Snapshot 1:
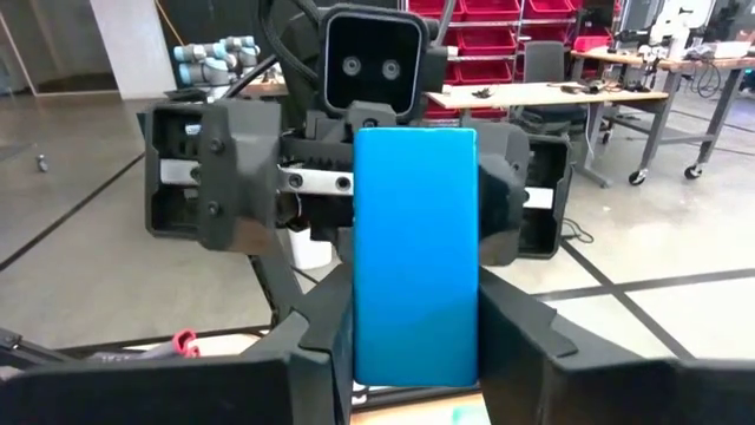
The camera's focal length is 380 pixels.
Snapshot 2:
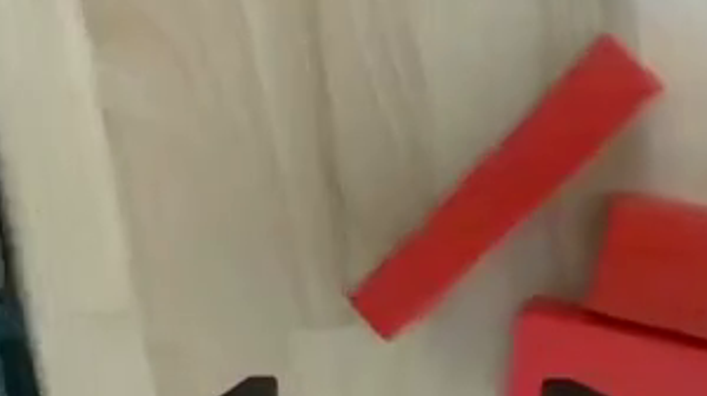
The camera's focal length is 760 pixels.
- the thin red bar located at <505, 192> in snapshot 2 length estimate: 7.6 cm
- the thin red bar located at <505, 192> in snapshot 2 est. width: 1.4 cm
